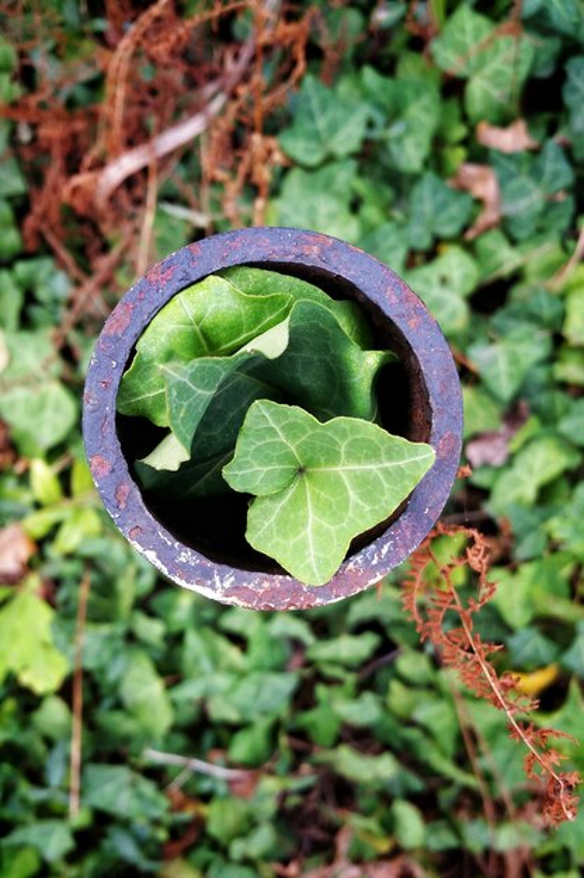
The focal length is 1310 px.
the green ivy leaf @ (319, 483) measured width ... 4.8 cm
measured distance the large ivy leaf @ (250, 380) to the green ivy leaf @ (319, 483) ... 3.2 cm
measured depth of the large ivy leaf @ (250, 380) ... 33.1 cm
